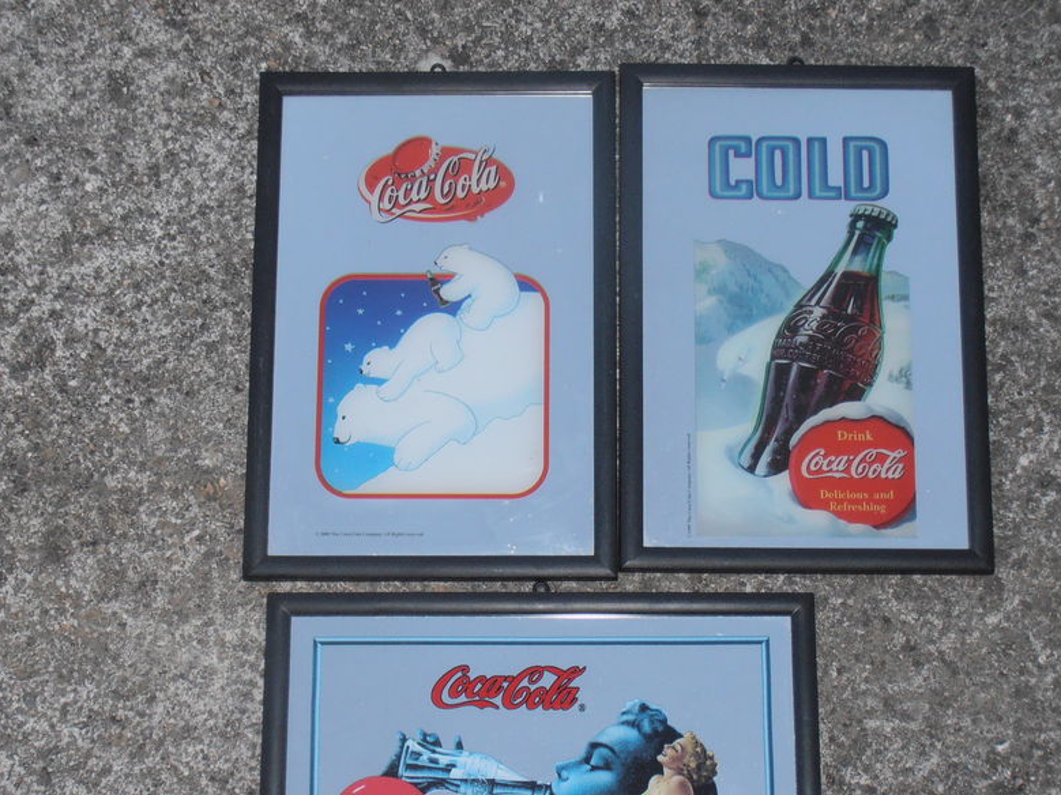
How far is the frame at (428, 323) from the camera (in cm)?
135.1
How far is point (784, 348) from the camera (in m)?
1.343
